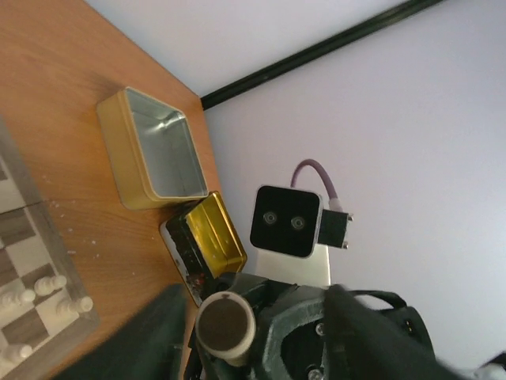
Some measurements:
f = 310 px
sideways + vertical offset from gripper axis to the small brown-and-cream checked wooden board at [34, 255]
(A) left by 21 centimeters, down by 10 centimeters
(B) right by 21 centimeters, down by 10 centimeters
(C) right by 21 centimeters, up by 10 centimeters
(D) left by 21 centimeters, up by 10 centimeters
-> (A)
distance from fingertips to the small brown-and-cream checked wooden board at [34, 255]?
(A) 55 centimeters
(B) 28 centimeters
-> (B)
